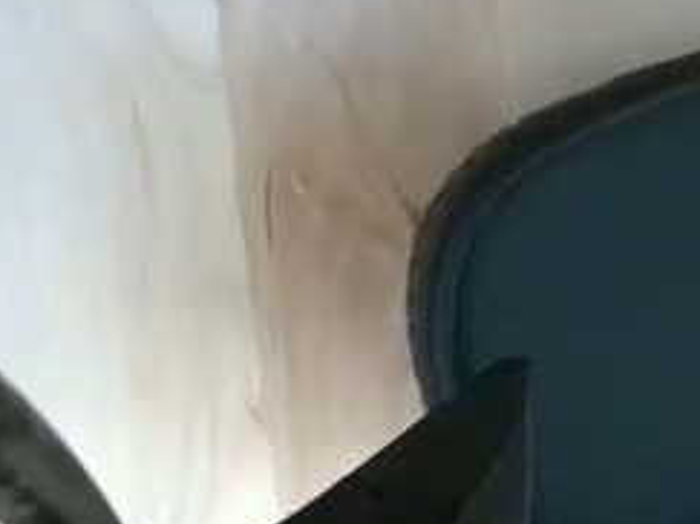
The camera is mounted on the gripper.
Between point 470,309 and point 324,309, which is nearer the lens? -> point 470,309
I'd like the distance from the camera to point 36,274. [mm] -> 164mm
camera to point 381,21 distance pls
[mm] -> 151mm
For the log: distance between point 315,38 and point 324,309, in mm? -> 44mm
